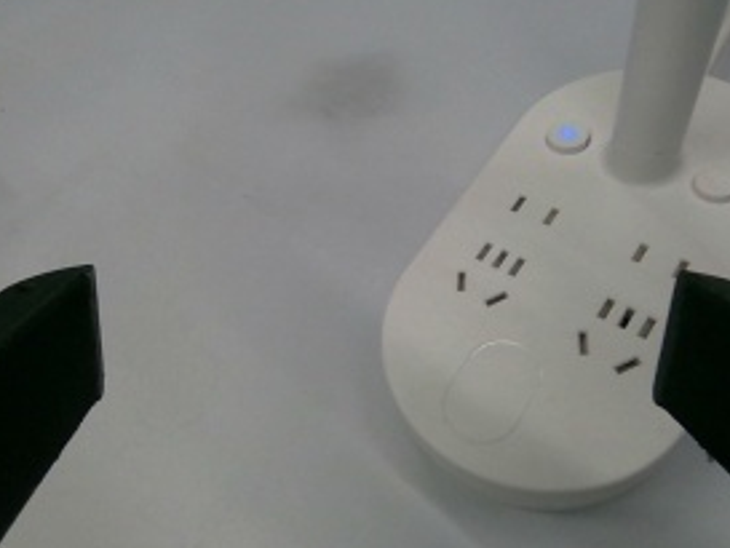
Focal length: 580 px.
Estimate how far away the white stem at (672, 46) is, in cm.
15.9
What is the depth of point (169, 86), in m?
0.37
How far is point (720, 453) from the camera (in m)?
0.08
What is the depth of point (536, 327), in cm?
18.6
